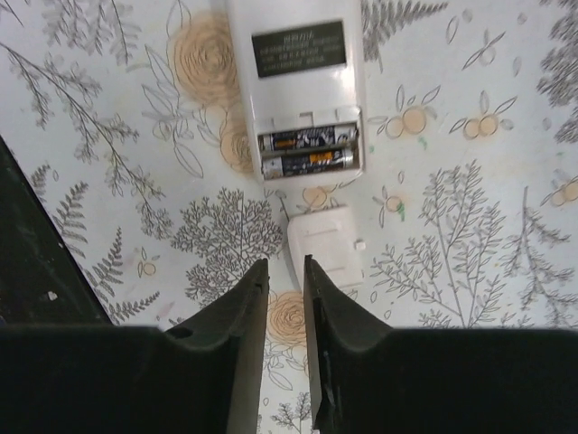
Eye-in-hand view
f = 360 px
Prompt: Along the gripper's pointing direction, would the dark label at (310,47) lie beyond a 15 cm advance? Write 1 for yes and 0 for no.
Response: 0

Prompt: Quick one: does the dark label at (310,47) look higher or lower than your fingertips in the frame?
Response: higher

